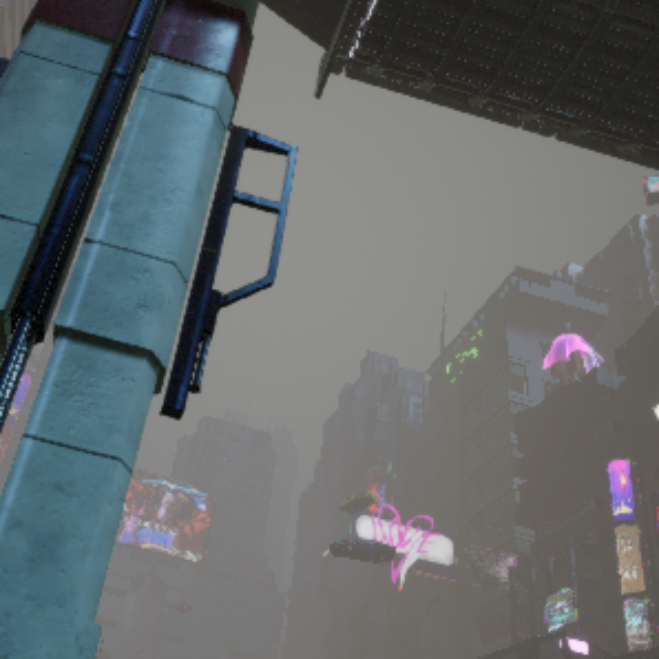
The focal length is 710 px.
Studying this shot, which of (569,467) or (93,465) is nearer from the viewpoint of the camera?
(93,465)

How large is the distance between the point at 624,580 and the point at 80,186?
195 ft

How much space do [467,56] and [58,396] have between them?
50.8 ft

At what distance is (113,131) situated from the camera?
21.0ft

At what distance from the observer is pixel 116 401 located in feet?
16.1

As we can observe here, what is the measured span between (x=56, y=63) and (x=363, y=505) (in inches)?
2538

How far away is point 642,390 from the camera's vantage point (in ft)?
205

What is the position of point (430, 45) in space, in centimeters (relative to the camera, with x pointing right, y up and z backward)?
(194, 606, -1792)

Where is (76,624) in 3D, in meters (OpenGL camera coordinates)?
(-1.50, -1.77, -3.82)

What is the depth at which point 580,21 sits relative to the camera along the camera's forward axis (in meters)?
17.7

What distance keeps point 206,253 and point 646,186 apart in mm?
70729

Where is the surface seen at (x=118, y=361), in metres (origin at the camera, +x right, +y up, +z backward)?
(-1.58, -0.24, -5.11)

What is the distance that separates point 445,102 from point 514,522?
2704 inches

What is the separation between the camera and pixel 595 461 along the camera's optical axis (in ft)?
211

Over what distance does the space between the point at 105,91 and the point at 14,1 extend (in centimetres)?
7016

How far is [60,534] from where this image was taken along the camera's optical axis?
417 cm

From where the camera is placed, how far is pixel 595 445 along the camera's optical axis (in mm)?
64887

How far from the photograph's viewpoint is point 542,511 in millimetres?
69938

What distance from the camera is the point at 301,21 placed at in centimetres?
1961
